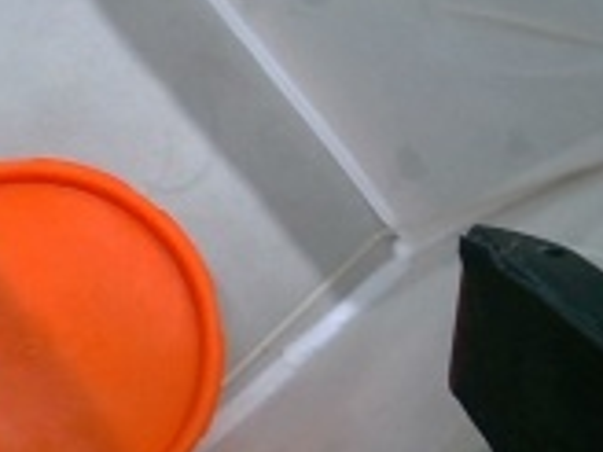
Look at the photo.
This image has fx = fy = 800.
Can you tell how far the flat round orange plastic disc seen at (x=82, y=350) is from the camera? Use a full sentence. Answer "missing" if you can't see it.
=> In camera coordinates, the flat round orange plastic disc seen at (x=82, y=350) has a depth of 30.1 centimetres.
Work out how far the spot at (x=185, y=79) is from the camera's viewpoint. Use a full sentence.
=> The spot at (x=185, y=79) has a depth from the camera of 38.3 centimetres.
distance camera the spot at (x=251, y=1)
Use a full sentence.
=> Seen from the camera, the spot at (x=251, y=1) lies at a depth of 39.9 centimetres.
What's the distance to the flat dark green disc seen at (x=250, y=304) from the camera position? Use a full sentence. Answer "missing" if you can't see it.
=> missing
